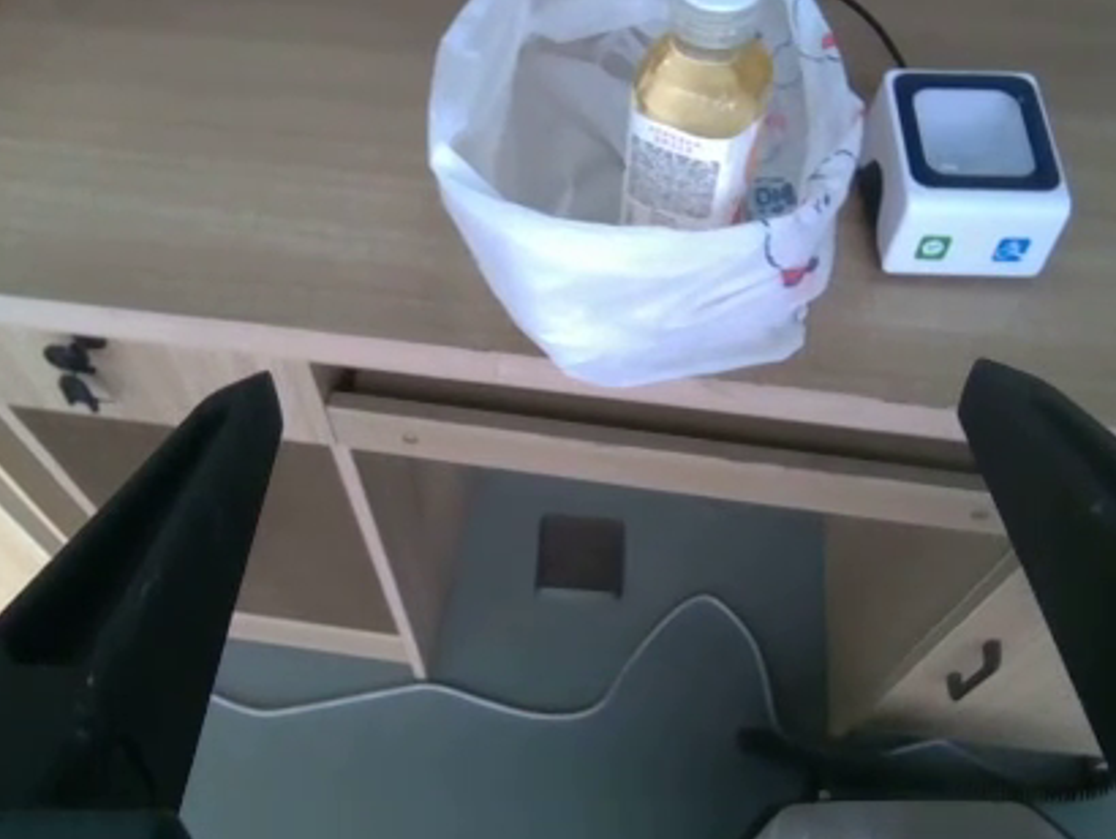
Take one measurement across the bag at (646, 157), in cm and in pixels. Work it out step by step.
Actual span ~ 22.1 cm
Edge pixels: (431, 157), (856, 157)
Apparent span = 856 - 431 = 425 px
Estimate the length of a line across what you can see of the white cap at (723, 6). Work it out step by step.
Actual span ~ 3.6 cm
Edge pixels: (673, 6), (758, 6)
Apparent span = 758 - 673 = 85 px
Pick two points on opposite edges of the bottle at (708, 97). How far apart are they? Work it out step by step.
Actual span ~ 6.1 cm
Edge pixels: (632, 90), (765, 103)
Apparent span = sqrt((765 - 632)**2 + (103 - 90)**2) = 134 px
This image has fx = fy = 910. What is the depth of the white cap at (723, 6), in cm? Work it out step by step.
Distance = focal length * actual span / apparent span = 910 * 3.6 / 85 = 38.5 cm
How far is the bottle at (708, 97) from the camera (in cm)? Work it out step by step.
Distance = focal length * actual span / apparent span = 910 * 6.1 / 134 = 41.4 cm
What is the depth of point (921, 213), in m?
0.495
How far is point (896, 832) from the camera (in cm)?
80.5
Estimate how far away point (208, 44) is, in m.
0.651
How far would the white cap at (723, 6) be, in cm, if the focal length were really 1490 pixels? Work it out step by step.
Distance = focal length * actual span / apparent span = 1490 * 3.6 / 85 = 63.1 cm
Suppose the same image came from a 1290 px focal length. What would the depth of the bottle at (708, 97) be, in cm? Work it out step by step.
Distance = focal length * actual span / apparent span = 1290 * 6.1 / 134 = 58.7 cm
